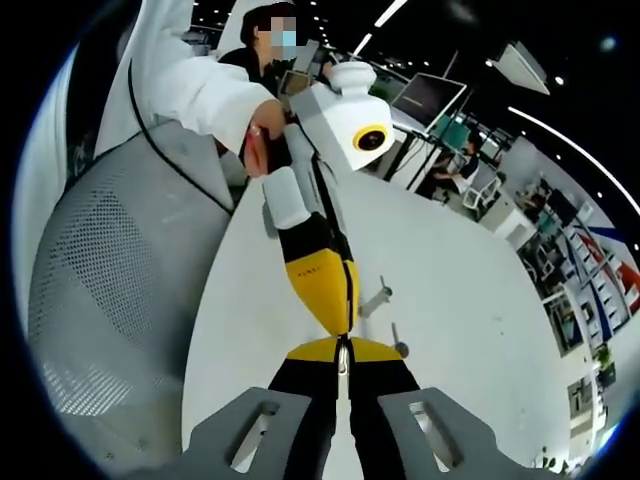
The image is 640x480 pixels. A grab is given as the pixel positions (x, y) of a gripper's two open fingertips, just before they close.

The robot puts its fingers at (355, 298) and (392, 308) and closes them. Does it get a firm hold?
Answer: Yes

